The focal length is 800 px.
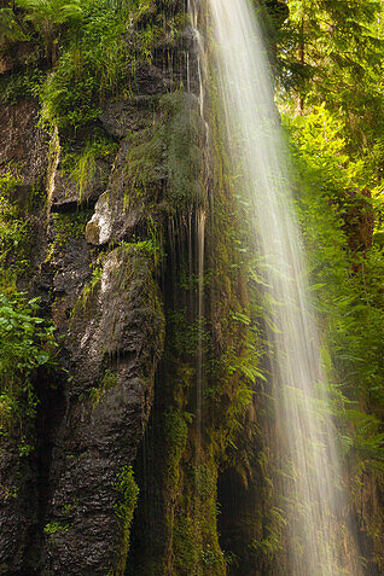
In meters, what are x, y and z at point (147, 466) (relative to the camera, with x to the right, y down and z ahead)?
(-0.51, 2.06, 9.11)

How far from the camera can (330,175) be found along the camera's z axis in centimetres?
1647

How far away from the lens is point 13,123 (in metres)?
11.3

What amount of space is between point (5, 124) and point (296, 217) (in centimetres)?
542

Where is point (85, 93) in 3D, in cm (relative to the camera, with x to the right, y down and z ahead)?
(-139, -251, 1092)

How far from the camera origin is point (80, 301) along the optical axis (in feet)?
31.4

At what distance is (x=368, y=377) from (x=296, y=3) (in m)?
7.90

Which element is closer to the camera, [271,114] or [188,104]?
[188,104]

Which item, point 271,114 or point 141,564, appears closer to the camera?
point 141,564

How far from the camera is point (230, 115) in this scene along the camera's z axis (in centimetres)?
1249

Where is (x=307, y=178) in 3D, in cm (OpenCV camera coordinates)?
(219, -205, 1548)

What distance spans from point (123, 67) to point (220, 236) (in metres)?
2.53

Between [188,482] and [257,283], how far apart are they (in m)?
3.73

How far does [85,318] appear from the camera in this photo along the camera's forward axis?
938 cm

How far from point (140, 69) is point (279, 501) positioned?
6659mm

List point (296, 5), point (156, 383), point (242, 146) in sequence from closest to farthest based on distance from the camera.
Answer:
point (156, 383) → point (242, 146) → point (296, 5)

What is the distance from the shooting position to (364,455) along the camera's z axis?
15.5 metres

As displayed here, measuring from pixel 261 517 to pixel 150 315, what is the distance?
4434 millimetres

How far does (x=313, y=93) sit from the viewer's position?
18.9m

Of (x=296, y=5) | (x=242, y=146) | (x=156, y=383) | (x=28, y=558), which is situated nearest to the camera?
(x=28, y=558)

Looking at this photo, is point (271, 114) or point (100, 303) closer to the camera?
point (100, 303)

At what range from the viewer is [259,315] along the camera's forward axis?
41.9 feet

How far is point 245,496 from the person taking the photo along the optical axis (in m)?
11.8
